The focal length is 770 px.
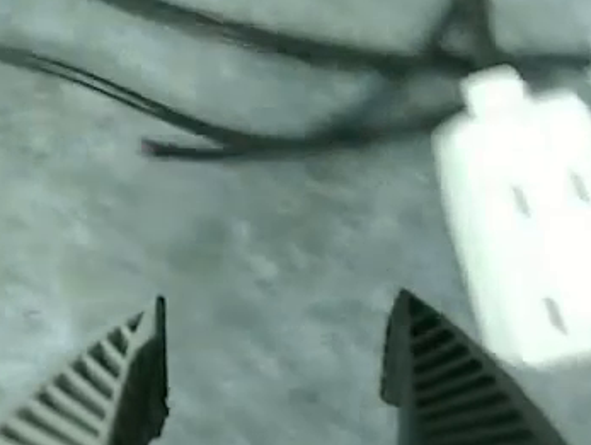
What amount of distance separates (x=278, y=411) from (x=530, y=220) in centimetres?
6.5

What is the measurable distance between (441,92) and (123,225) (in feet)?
0.257

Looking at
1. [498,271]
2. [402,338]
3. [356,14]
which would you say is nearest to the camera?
[402,338]

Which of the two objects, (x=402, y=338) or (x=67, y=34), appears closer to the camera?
(x=402, y=338)

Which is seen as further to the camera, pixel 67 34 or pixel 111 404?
pixel 67 34

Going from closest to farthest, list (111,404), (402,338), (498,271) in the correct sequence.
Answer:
(111,404) < (402,338) < (498,271)

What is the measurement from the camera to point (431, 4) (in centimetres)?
18.0

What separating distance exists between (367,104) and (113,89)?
57mm

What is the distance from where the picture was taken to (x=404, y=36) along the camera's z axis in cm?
17.9

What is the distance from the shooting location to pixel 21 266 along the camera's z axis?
0.164 m

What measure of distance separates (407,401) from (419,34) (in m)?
0.099

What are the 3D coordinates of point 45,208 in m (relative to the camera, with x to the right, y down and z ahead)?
(-0.055, -0.003, 0.166)

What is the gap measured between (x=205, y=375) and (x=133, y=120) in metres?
0.059

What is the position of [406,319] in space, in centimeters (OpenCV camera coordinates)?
(1.7, 1.5, 11.9)

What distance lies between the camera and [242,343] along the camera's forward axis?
0.547 ft

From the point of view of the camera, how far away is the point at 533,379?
0.171 metres

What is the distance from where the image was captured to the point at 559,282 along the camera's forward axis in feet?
0.505

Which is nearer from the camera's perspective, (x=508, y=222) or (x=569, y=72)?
(x=508, y=222)

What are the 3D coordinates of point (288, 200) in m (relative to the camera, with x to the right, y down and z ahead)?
(-0.002, -0.005, 0.171)

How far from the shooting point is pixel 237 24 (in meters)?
0.173

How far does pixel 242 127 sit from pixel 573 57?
77 mm

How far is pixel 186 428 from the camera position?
0.163 metres

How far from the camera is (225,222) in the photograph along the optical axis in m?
0.169
